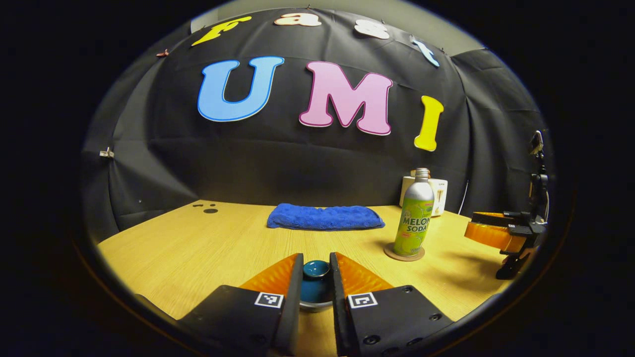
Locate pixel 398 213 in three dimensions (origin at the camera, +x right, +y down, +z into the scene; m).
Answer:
(0.302, 0.122, 0.511)

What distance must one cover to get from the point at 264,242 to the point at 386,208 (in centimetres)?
48.0

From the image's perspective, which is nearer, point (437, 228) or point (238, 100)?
point (437, 228)

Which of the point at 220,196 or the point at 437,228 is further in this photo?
the point at 220,196

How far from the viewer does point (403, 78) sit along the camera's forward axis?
0.472m

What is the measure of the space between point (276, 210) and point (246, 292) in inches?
16.25

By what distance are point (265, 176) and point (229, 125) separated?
0.244 metres

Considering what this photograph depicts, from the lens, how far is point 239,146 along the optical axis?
0.485 meters

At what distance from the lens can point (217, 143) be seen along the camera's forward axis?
0.469 meters

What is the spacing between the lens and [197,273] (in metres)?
0.152

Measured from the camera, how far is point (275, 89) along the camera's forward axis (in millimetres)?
449

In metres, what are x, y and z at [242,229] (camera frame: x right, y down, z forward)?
(-0.180, 0.128, 0.351)

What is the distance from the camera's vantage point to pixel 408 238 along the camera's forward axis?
0.224 m

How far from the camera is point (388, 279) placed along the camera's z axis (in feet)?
0.565

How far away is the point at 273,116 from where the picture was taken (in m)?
0.469

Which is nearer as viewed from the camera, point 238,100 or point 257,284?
point 257,284

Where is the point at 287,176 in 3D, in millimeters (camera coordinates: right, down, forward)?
(-96, -29, 537)

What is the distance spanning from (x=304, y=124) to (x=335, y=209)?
1.076 feet

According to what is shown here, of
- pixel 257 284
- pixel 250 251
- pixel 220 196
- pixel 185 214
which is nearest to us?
pixel 257 284

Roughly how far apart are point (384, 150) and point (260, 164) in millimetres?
448

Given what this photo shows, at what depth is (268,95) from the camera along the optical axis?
44.8 cm

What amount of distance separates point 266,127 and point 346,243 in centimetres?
45.4

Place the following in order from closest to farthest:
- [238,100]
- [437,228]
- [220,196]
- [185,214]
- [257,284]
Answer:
[257,284] → [437,228] → [185,214] → [238,100] → [220,196]
